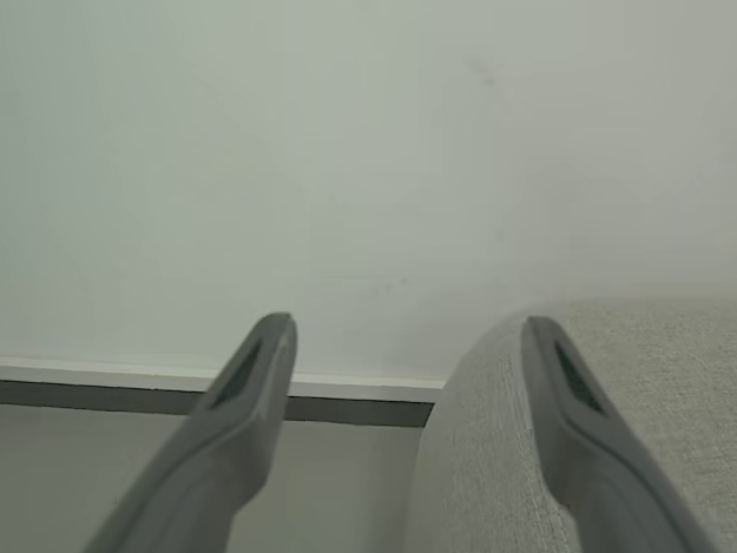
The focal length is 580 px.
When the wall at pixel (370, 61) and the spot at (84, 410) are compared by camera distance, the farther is the spot at (84, 410).
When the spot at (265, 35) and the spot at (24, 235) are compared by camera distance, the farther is the spot at (24, 235).
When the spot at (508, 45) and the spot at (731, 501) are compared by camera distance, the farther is the spot at (508, 45).
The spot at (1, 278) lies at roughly 63.5 cm from the camera.
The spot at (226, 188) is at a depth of 57.3 cm.
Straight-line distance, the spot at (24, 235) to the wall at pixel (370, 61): 39.3 cm.
